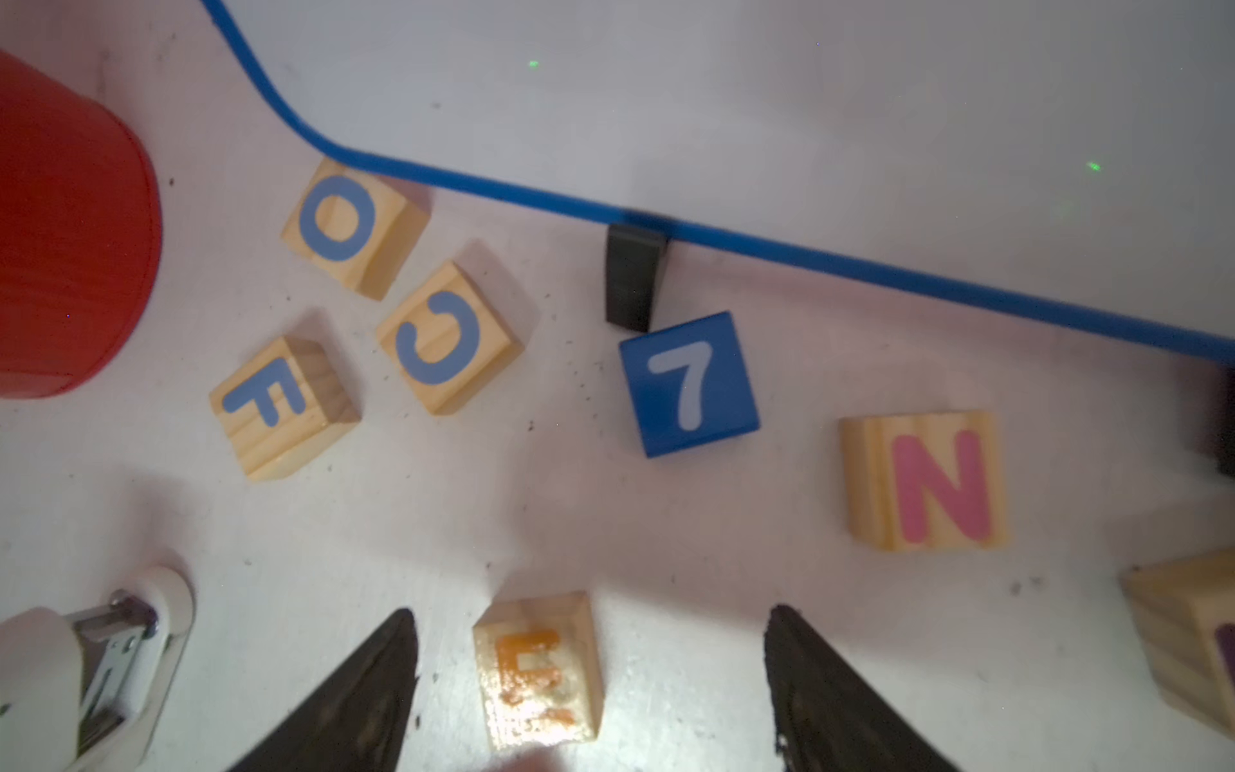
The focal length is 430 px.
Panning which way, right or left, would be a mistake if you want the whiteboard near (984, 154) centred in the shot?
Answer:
Left.
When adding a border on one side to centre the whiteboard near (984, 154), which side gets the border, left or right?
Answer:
Right.
